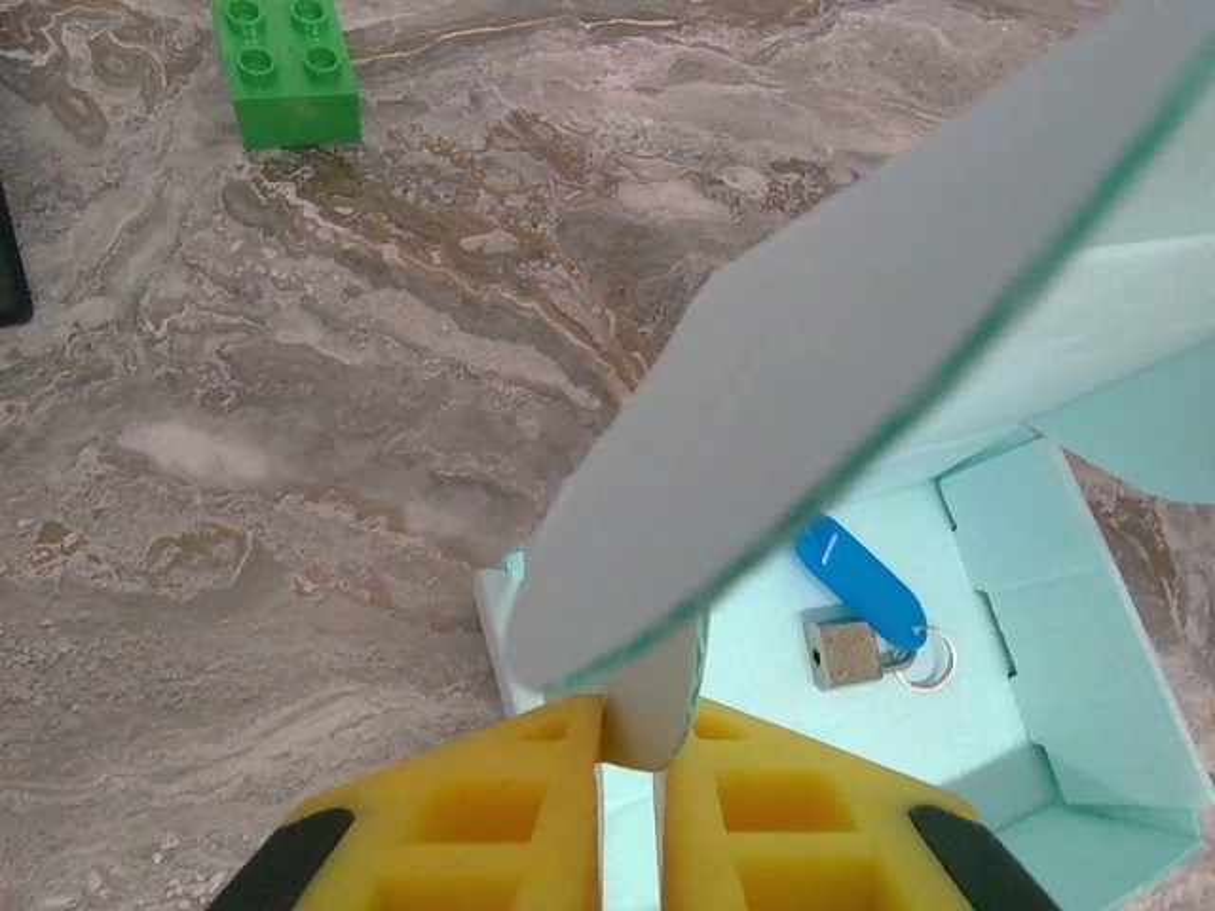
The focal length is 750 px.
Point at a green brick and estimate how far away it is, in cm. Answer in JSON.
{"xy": [285, 52], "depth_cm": 19.7}
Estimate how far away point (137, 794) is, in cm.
15.4
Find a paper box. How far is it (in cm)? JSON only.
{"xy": [997, 304], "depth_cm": 4.5}
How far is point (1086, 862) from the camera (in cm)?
18.3
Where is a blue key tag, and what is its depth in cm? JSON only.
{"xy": [832, 555], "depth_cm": 20.7}
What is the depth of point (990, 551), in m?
0.219
